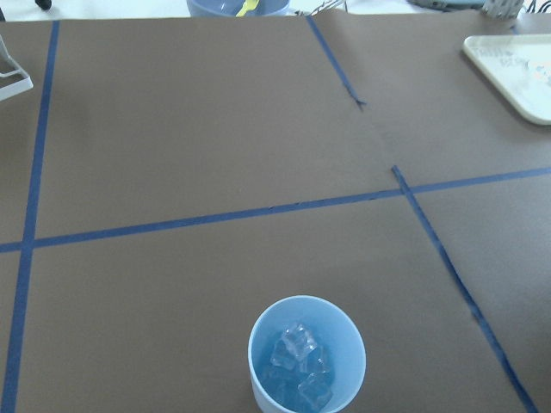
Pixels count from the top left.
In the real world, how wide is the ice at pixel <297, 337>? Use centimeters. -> 2.5
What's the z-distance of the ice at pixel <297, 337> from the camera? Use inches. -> 11.8
